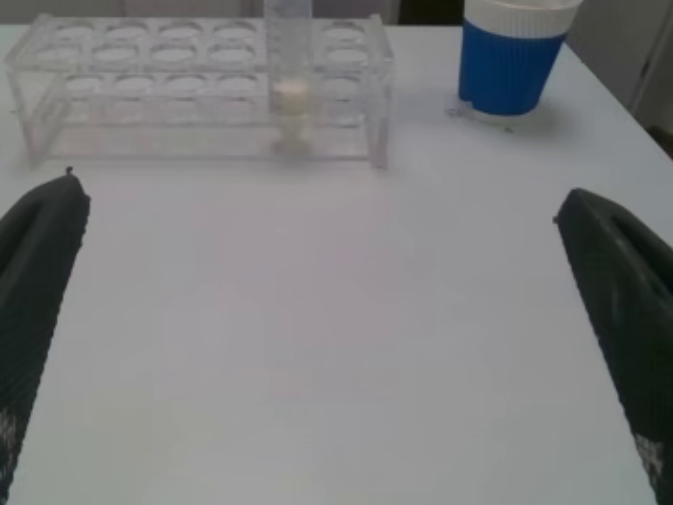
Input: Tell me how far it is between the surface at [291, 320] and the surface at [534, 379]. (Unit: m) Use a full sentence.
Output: Measured in 3D, the distance from the surface at [291, 320] to the surface at [534, 379] is 0.116 meters.
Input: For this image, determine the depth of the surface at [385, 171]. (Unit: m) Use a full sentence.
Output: The surface at [385, 171] appears at a camera distance of 0.413 meters.
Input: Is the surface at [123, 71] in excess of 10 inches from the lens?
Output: Yep.
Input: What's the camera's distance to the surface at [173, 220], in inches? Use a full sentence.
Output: The camera is separated from the surface at [173, 220] by 14.2 inches.
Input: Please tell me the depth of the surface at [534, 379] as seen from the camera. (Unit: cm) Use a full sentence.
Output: In this image, the depth of the surface at [534, 379] is roughly 29.6 centimeters.
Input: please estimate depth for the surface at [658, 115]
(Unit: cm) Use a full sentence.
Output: The surface at [658, 115] is at a depth of 176.4 centimeters.
